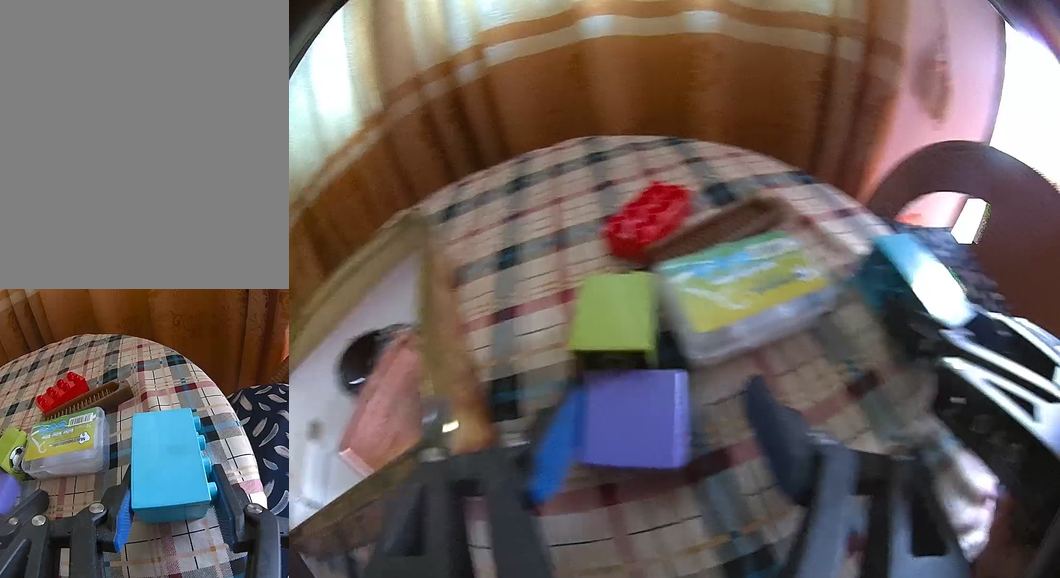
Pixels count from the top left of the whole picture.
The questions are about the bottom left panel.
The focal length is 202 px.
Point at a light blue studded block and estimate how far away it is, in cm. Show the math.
Position in the image: (165, 454)
Edges: (130, 470), (209, 461)
Span in the image = sqrt((209 - 130)^2 + (470 - 461)^2) = 80 px
True span: about 4.2 cm
Depth = focal length * true span / span in the image = 202 * 4.2 / 80 = 10.6 cm
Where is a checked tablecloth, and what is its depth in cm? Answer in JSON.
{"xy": [113, 356], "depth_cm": 25.6}
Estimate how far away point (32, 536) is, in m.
0.052
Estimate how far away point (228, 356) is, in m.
0.429
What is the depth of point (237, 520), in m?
0.070
